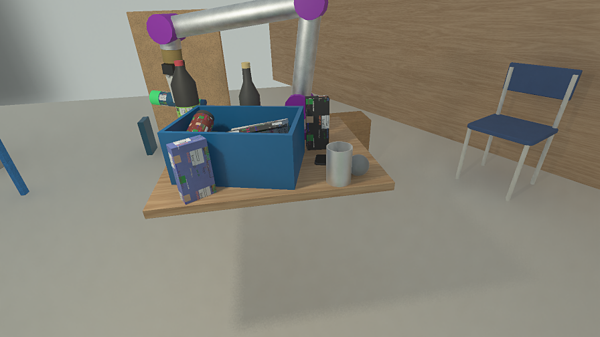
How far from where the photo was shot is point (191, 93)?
1.078m

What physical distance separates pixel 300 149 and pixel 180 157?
14.42 inches

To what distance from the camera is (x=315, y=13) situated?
37.84 inches

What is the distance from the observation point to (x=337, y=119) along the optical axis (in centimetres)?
138.1

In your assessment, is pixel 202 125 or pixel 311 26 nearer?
pixel 202 125

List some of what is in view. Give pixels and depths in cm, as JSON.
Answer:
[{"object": "book", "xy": [262, 126], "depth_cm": 87.7}, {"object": "ball", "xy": [359, 165], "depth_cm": 87.6}, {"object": "box", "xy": [317, 122], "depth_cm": 104.1}, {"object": "mug", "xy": [339, 164], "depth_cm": 82.8}]

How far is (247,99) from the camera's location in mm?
1052

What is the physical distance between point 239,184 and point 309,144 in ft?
1.072

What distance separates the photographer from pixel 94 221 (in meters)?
2.045

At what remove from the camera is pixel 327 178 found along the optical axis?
0.879 m

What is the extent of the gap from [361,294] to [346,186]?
33.22 inches

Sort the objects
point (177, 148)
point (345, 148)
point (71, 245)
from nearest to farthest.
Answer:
point (177, 148), point (345, 148), point (71, 245)

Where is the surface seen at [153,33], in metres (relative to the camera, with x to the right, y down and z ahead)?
(-0.535, -0.494, 1.081)

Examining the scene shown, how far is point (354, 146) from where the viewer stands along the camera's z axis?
43.60 inches

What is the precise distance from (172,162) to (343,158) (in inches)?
17.83

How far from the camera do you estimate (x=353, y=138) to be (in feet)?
3.872

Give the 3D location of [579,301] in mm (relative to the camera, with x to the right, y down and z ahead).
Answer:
(1315, 625, 1395)

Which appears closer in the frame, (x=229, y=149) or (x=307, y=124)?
(x=229, y=149)
